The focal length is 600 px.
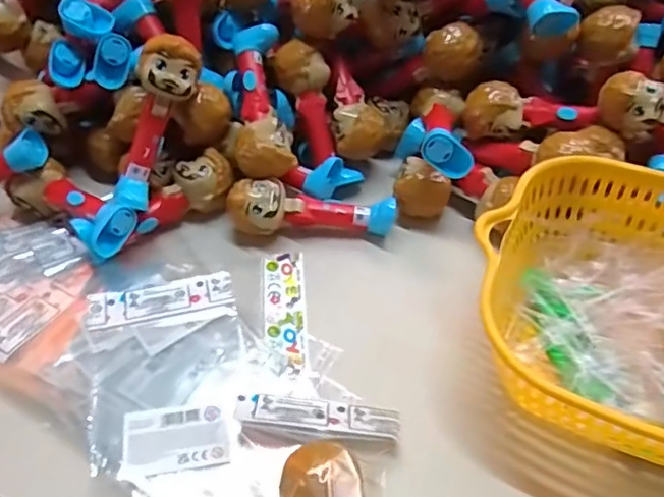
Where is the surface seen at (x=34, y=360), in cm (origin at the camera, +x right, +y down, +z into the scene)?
(-19.4, 7.3, 38.8)

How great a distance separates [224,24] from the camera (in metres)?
0.492

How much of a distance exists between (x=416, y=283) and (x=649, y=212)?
0.170 metres

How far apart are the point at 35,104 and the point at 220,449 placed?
0.296 metres

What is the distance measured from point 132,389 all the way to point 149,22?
11.35 inches

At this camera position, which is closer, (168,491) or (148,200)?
(168,491)

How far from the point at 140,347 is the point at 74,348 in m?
0.042

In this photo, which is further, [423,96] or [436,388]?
[423,96]

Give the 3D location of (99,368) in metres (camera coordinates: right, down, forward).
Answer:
(-0.149, 0.076, 0.381)

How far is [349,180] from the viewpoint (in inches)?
19.27

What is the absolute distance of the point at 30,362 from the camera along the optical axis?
0.387m

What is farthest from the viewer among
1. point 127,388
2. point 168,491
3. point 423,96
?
point 423,96

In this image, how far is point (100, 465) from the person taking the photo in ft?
1.142

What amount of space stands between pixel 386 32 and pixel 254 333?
0.855ft

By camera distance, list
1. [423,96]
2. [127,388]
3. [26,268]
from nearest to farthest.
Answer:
[127,388], [26,268], [423,96]

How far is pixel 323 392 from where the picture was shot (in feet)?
1.229

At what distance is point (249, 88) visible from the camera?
468 millimetres

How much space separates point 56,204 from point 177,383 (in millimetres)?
185

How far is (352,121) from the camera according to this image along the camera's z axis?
0.475 m

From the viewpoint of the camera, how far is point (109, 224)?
42.0cm

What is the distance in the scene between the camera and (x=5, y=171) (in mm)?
448

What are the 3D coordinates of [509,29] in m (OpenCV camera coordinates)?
(0.151, -0.187, 0.507)
